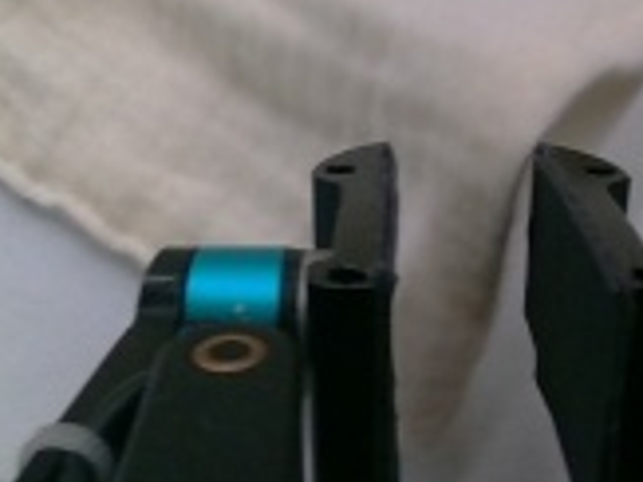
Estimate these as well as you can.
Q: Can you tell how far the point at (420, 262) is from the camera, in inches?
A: approximately 4.9 inches
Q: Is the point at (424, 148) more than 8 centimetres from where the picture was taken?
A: yes
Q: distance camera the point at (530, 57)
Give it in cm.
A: approximately 13.1 centimetres
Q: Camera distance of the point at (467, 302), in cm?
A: approximately 12.0 centimetres
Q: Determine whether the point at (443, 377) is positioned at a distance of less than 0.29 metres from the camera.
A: yes
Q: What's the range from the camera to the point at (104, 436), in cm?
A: approximately 7.2 centimetres
